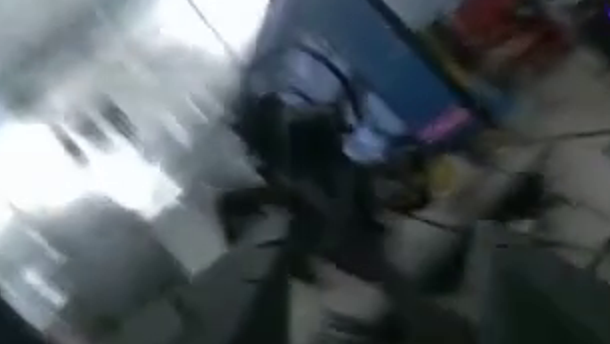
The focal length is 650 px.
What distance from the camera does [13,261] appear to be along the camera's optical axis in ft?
13.722

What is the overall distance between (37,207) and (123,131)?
72.5 cm

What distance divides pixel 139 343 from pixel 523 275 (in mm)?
48

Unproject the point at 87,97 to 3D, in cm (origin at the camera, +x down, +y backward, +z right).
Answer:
(-47.4, -408.9, -136.5)

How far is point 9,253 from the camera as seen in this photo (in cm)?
416.9

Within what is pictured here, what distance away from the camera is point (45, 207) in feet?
13.863

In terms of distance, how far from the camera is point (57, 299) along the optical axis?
4270 mm

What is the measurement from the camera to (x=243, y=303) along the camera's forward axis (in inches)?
2.97

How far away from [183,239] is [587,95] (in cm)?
356.6

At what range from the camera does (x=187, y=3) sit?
4069 millimetres

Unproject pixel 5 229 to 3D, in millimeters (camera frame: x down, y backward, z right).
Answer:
(353, -4139, -1879)

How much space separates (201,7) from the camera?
13.537ft

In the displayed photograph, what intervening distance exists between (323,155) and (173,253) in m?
4.069

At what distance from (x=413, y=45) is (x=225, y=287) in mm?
984

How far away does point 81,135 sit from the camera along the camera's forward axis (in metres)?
4.149

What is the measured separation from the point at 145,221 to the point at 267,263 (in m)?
4.477

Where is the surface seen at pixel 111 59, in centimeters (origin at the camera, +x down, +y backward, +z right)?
(-70.7, -404.7, -120.6)

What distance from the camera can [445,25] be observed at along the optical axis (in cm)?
516.6
